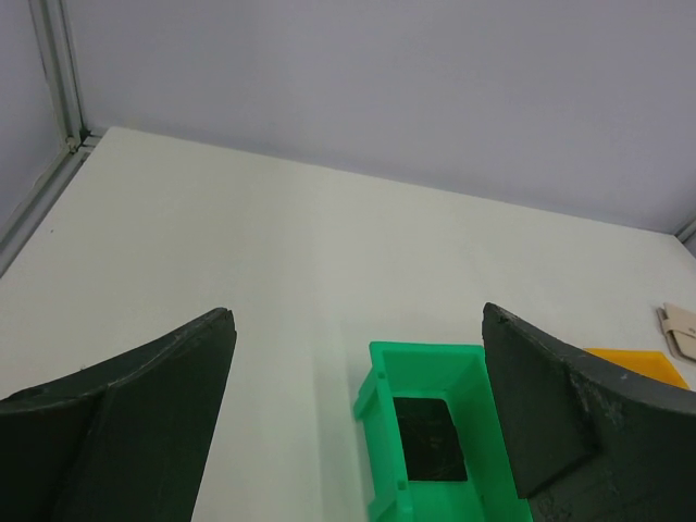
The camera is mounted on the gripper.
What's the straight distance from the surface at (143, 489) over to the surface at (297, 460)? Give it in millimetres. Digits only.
309
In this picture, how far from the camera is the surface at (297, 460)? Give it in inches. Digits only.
14.5
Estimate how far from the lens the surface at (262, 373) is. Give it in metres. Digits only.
0.421
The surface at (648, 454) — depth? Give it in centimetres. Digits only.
6.2
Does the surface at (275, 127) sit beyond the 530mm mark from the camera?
yes
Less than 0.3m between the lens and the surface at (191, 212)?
no
